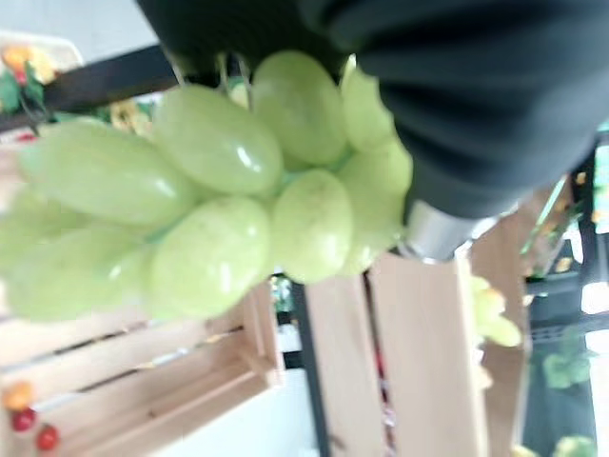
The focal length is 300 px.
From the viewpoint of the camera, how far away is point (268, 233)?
86mm

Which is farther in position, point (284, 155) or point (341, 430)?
point (341, 430)

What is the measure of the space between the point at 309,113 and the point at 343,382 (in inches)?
8.81

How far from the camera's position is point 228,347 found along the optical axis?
0.557 meters

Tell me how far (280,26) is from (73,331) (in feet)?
1.709

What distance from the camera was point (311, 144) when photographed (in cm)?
9.3

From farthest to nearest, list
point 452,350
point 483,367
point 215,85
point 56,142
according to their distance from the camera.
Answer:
point 483,367, point 452,350, point 215,85, point 56,142

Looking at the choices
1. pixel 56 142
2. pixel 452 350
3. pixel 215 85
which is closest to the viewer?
pixel 56 142

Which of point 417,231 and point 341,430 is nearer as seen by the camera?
point 417,231

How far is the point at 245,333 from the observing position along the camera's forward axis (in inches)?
21.96

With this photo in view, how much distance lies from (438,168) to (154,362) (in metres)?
0.555

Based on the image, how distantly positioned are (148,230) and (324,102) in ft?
0.204

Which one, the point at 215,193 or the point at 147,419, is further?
the point at 147,419

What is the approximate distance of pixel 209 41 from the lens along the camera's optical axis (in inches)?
3.32

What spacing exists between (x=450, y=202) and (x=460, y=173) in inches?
0.46

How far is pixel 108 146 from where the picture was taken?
0.075 metres

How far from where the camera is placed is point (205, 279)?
7.6 centimetres

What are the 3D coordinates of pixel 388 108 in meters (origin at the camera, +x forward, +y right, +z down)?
(0.064, 0.016, -0.029)

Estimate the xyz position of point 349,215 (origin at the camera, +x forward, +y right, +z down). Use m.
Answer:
(0.090, 0.011, -0.009)

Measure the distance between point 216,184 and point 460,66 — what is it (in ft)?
0.200

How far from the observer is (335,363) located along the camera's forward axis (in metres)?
0.252

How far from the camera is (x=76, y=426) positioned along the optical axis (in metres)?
0.441

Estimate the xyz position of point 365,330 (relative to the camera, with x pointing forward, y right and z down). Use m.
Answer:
(0.222, 0.040, 0.063)
